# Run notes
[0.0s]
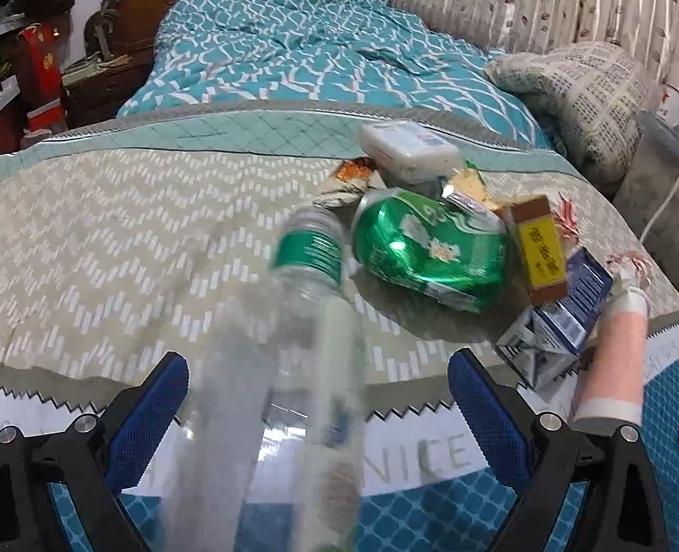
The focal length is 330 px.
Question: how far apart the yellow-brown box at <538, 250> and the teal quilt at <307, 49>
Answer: Around 1009 mm.

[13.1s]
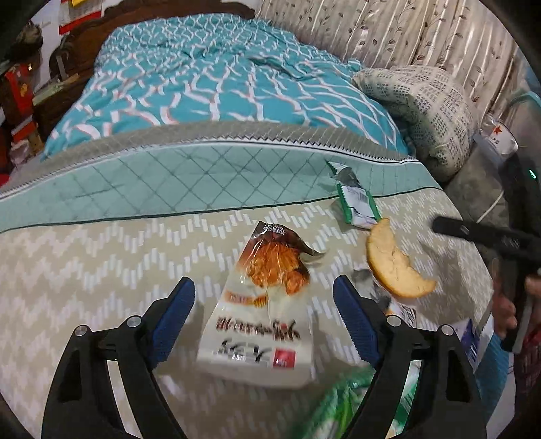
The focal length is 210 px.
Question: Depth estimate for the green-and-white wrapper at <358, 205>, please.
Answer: Around 221 mm.

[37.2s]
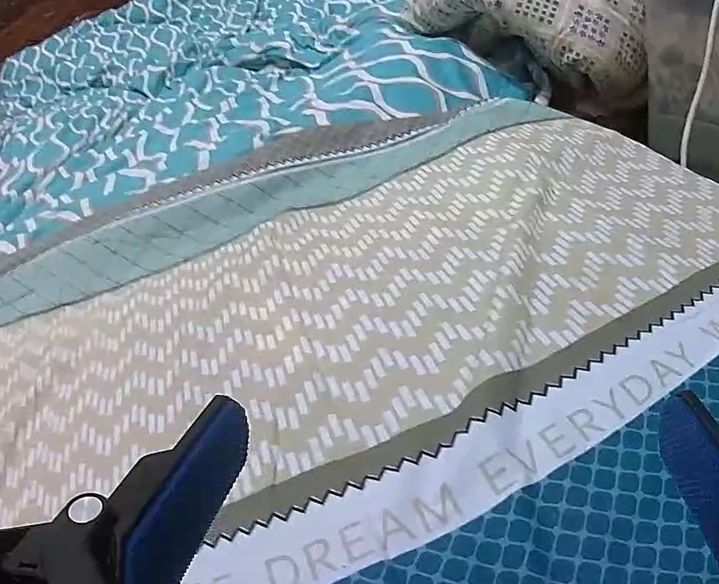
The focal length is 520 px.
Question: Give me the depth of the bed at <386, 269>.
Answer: Around 377 mm.

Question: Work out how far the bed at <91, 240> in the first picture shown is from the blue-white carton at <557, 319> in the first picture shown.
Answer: Around 338 mm.

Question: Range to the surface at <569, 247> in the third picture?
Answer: Around 349 mm.

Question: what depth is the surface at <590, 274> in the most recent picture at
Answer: Around 319 mm.

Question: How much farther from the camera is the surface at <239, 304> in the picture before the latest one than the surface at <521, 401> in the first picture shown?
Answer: 68 mm.

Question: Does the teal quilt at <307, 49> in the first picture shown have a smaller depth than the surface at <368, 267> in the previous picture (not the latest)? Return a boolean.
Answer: False

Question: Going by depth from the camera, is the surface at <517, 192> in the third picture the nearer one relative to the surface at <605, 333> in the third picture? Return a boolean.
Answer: False

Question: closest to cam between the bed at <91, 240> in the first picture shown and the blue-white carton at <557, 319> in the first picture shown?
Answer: The blue-white carton.

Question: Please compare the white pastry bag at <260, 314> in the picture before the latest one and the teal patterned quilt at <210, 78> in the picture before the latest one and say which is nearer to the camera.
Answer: The white pastry bag.

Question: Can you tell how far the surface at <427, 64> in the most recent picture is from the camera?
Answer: Around 709 mm.

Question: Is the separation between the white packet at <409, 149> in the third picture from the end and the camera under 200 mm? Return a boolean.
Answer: False

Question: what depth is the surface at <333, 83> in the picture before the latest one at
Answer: Around 522 mm.

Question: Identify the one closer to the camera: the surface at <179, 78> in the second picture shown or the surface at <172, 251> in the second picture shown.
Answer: The surface at <172, 251> in the second picture shown.

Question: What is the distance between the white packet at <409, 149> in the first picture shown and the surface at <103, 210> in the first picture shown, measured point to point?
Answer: Around 283 mm.

